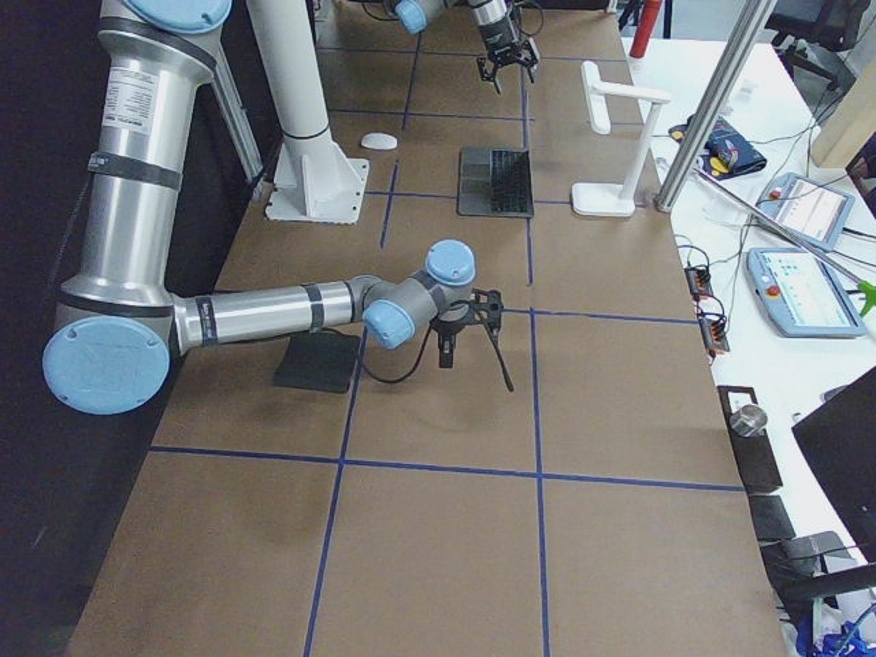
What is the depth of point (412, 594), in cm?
88.7
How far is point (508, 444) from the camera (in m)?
1.045
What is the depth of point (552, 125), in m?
1.683
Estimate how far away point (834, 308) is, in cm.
136.7
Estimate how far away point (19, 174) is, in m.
0.748
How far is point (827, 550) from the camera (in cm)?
100.7
